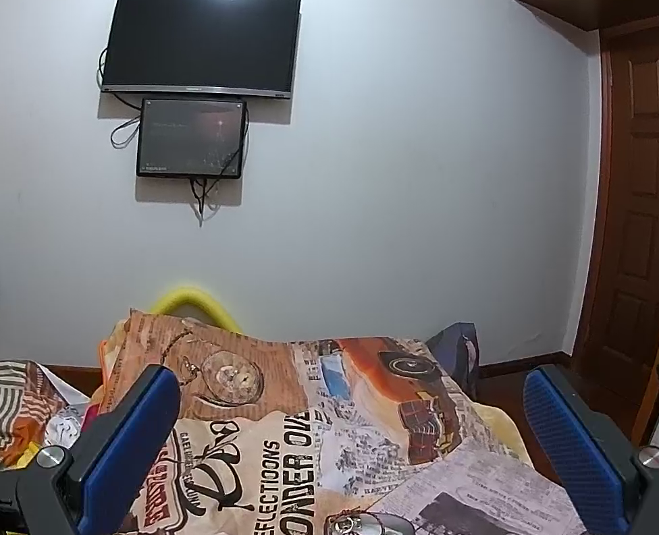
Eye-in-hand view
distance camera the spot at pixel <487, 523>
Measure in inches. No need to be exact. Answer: Around 16 in.
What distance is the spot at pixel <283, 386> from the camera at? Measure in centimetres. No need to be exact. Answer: Around 81 cm.
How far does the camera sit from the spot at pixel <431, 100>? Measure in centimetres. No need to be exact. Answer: Around 168 cm.
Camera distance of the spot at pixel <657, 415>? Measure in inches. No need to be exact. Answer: Around 40 in.
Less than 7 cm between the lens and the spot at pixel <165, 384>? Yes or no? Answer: No.
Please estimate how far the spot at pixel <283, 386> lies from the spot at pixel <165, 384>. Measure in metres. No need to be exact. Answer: Around 0.74 m.
